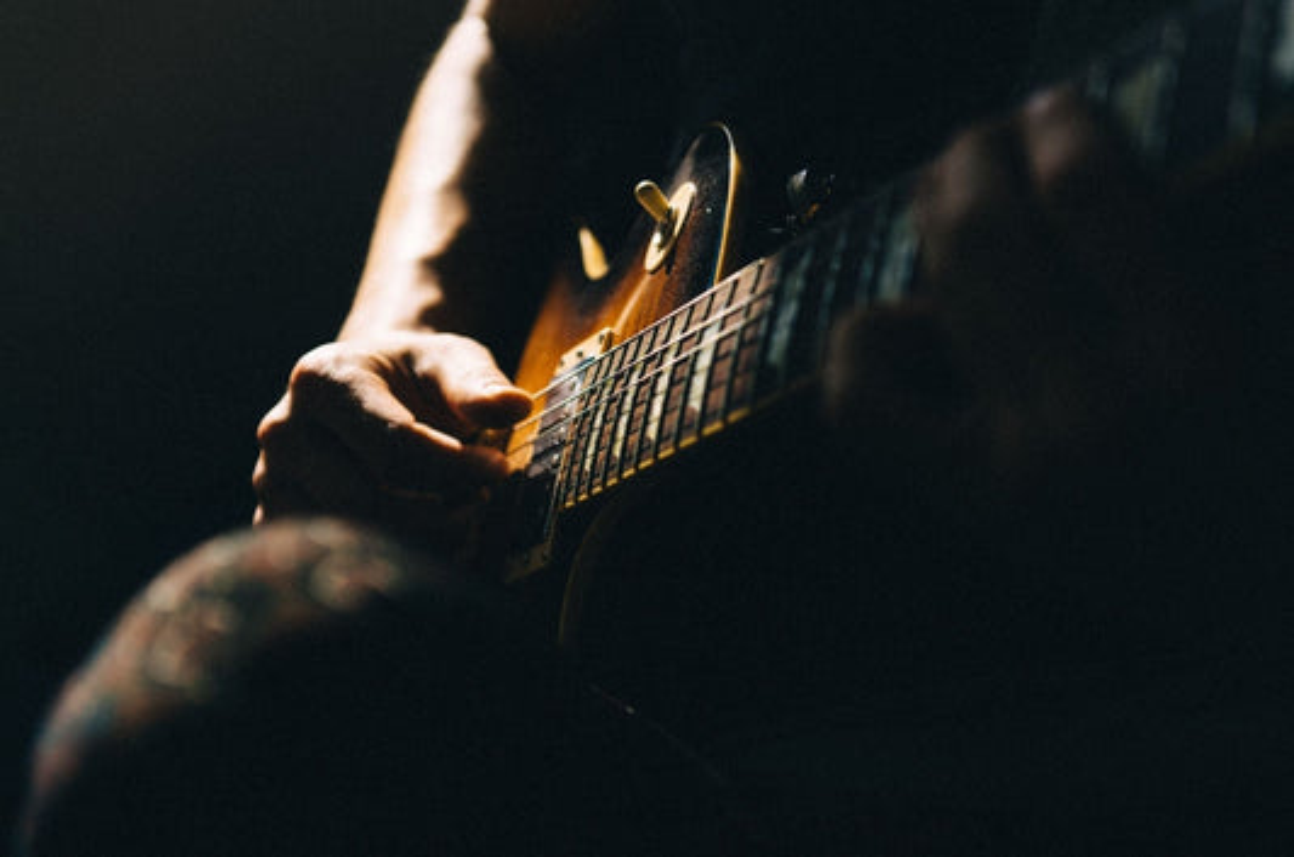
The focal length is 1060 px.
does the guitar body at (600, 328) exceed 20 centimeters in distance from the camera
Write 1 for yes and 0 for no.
1

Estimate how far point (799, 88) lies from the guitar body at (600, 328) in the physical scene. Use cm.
13.0 centimeters

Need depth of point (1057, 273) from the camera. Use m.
0.221 meters

